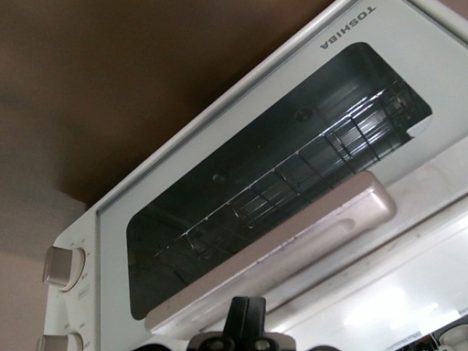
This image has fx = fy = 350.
What's the distance to the round knob seen at <63, 267> from the camera position? No need to be exact. -> It's about 29 centimeters away.
To grasp the round knob seen at <63, 267>, what opening width is needed? No need to be exact. -> It's about 3 centimeters across.
